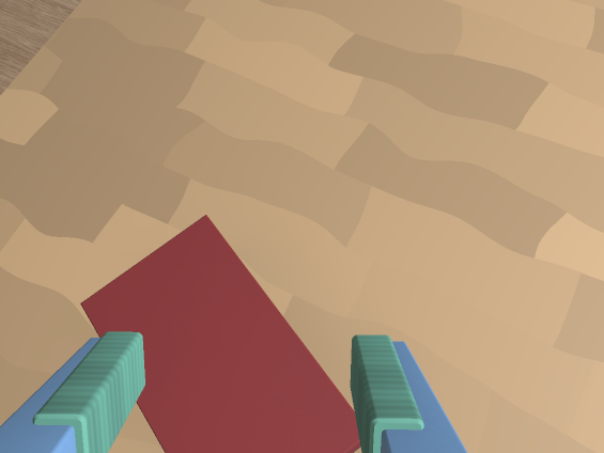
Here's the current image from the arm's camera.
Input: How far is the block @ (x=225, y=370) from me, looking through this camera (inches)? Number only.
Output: 6.7
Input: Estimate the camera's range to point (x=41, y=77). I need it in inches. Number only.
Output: 10.7
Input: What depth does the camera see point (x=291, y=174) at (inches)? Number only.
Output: 9.1
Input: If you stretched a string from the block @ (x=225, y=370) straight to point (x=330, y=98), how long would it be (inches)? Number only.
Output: 5.2
